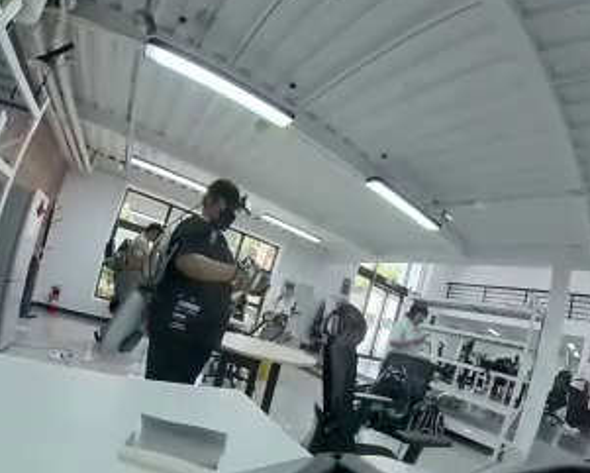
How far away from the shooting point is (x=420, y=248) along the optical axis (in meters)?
4.703

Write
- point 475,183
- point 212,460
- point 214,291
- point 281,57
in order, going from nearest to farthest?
point 212,460, point 214,291, point 281,57, point 475,183

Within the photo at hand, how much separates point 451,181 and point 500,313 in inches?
78.73

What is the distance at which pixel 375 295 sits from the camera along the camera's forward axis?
460.0cm

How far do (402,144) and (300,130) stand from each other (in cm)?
99.4

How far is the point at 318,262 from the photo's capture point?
5.139 m

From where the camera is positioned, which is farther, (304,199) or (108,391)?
(304,199)

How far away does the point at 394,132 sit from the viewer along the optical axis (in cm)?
274.3

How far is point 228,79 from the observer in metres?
2.168

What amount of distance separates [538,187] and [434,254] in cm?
222.9

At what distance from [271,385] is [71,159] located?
5.322 meters

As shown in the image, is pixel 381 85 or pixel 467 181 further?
pixel 467 181

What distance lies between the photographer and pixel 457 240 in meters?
4.131

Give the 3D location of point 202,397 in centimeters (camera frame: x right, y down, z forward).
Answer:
(-27.7, 44.5, 74.9)

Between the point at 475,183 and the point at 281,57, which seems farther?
the point at 475,183

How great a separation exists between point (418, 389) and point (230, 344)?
61.01 inches

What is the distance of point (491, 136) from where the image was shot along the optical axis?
7.434 feet

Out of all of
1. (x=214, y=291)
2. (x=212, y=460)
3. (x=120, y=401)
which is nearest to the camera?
(x=212, y=460)

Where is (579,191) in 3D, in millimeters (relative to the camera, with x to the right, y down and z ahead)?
(2458, -562, 1994)

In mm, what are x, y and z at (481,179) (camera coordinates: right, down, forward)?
(1931, -689, 2837)

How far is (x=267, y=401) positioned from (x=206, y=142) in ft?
10.974

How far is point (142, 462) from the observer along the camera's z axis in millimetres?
350

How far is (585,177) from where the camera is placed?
79.49 inches
